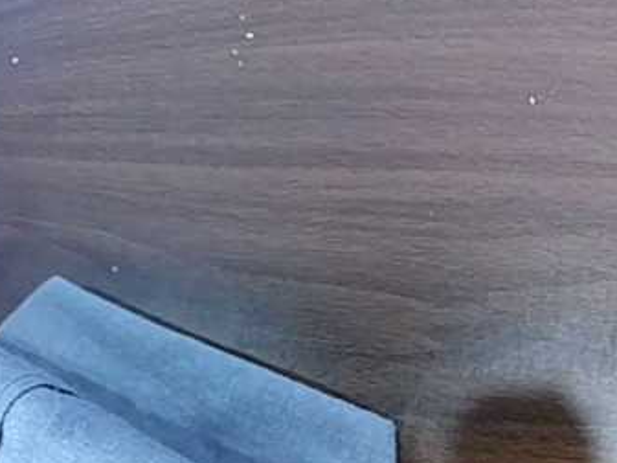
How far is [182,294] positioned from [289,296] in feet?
0.12

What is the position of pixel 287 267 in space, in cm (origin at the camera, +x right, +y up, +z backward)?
(-0.6, -1.1, -18.7)

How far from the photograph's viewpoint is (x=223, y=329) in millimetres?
188

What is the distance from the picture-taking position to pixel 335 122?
201 millimetres

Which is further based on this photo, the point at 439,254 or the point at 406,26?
the point at 406,26

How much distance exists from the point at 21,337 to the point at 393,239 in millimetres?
139

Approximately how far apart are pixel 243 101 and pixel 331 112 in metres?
0.04

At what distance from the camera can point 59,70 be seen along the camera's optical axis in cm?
27.1

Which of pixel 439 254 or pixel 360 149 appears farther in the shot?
pixel 360 149

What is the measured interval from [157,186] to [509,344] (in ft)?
0.43

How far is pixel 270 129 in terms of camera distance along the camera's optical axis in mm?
209

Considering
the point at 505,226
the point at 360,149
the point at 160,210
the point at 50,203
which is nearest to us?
the point at 505,226

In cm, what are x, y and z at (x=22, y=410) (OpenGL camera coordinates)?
(-7.9, -4.9, -15.5)

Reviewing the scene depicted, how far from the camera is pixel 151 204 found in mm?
217

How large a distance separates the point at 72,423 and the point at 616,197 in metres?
0.16

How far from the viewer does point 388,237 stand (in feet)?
0.59

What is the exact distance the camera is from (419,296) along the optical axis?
16.8 cm

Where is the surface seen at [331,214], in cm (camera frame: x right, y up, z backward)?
(0.7, 0.5, -18.8)

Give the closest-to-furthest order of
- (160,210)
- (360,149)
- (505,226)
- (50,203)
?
(505,226) < (360,149) < (160,210) < (50,203)

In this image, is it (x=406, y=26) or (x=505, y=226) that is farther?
(x=406, y=26)

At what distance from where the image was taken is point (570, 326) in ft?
0.49

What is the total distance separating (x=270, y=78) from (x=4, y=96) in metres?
0.15

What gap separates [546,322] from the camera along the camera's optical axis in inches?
6.02
